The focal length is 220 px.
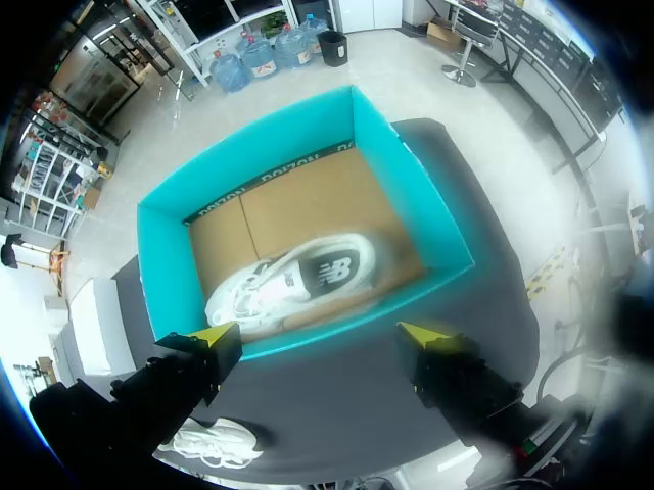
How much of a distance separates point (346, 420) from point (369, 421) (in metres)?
0.04

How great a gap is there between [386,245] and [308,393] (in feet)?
0.97

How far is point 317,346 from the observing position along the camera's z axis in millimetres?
335

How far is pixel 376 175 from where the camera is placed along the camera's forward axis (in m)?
0.35

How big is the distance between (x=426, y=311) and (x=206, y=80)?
2846mm

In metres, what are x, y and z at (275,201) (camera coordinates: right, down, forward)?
(-0.082, -0.084, 0.385)

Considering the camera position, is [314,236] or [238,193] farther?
[238,193]

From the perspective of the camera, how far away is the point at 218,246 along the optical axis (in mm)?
389

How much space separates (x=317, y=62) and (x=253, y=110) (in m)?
0.78

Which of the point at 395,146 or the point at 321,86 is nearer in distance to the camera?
the point at 395,146

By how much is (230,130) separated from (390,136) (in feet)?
5.46

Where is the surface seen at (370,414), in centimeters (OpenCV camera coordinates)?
(9.1, 30.4, 29.6)

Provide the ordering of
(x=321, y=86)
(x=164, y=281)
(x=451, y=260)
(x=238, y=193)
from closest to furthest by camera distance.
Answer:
(x=451, y=260) < (x=164, y=281) < (x=238, y=193) < (x=321, y=86)

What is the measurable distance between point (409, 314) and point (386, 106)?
141.8 centimetres

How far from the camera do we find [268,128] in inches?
10.59

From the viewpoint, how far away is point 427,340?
0.250 feet

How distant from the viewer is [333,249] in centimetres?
28.3

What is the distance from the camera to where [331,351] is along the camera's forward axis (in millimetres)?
330

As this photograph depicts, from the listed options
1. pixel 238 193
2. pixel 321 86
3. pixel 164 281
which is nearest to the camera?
pixel 164 281

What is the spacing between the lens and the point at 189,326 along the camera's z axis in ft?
0.99

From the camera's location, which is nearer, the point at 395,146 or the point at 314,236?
the point at 395,146

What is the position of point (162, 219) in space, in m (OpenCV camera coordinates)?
(-0.297, -0.052, 0.327)

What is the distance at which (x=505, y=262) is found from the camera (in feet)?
0.99
